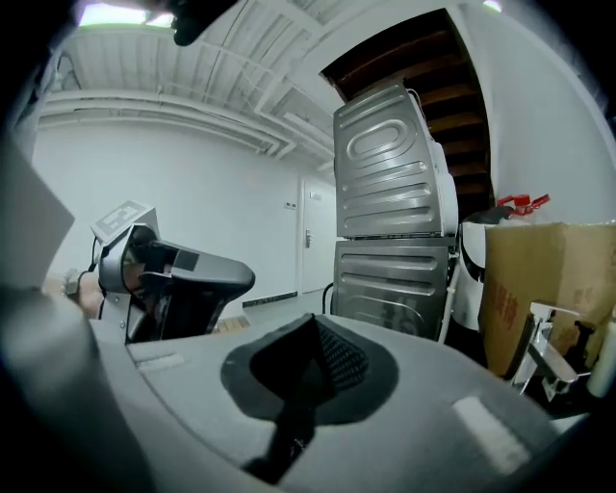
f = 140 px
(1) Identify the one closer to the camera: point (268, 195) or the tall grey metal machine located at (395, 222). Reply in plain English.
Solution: The tall grey metal machine located at (395, 222) is closer.
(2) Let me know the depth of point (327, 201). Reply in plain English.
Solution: Depth: 3.075 m.
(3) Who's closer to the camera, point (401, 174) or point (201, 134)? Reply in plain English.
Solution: That's point (401, 174).
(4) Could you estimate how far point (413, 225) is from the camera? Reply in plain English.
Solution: Around 0.500 m.
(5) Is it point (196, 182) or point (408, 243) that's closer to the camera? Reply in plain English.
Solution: Point (408, 243) is closer to the camera.
